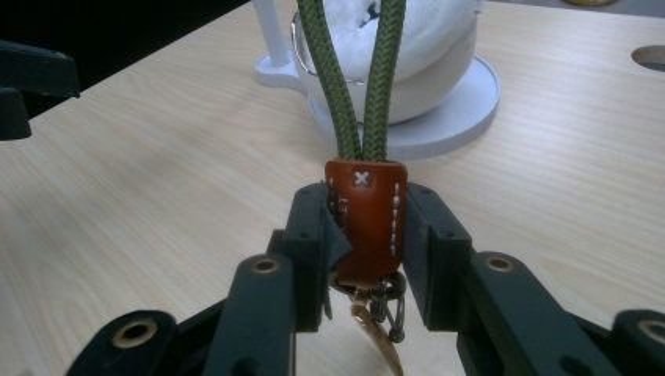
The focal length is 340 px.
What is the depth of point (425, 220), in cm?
7.5
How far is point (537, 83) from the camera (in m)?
0.306
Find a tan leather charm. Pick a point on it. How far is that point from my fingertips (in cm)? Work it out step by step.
Where the fingertips would meet: at (358, 207), depth ≈ 11.2 cm
Tan leather charm: at (367, 184), depth ≈ 8.0 cm
Forward = object depth - fingertip depth = 8.0 - 11.2 = -3.2 cm
Right of the fingertips ≈ 0.0 cm
Down from the fingertips ≈ -0.7 cm
Total distance = √(forward² + right² + down²) = √((-3.2)² + 0.0² + (-0.7)²) = 3.3 cm
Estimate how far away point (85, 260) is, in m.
0.243
